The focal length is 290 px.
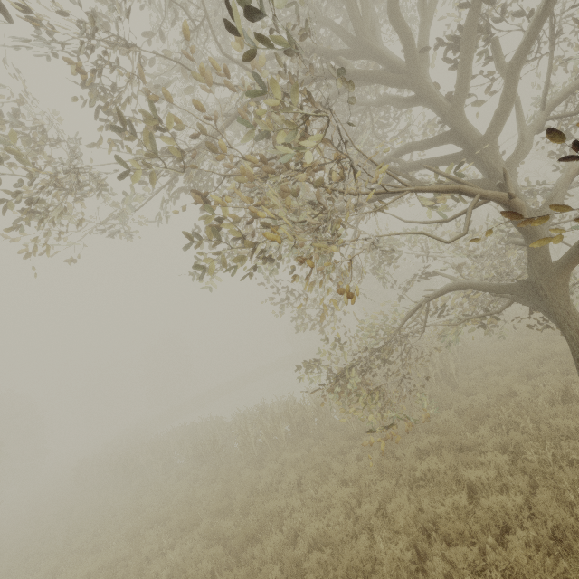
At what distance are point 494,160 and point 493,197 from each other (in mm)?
2080

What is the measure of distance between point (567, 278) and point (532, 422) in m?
4.54

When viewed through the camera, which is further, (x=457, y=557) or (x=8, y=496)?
(x=8, y=496)

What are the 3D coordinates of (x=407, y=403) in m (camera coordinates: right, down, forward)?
(4.43, 4.26, 10.87)

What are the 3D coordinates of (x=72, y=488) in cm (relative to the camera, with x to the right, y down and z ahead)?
(-1634, 1497, 2183)

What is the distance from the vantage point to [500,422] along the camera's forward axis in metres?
7.56

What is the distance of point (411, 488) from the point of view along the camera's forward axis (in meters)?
7.07

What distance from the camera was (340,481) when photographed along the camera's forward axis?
8.38m

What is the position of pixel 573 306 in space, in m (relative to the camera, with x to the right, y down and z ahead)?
(4.90, 0.29, 5.00)

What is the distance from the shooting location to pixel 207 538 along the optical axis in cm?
789

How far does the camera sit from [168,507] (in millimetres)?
11117

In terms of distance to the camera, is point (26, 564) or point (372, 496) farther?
point (26, 564)

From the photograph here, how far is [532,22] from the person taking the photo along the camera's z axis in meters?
4.45

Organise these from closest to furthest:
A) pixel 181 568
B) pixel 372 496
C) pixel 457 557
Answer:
pixel 457 557 < pixel 372 496 < pixel 181 568

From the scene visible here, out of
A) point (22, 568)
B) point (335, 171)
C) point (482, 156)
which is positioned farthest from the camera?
point (22, 568)

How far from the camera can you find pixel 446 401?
1014 centimetres

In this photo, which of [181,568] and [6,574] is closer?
[181,568]
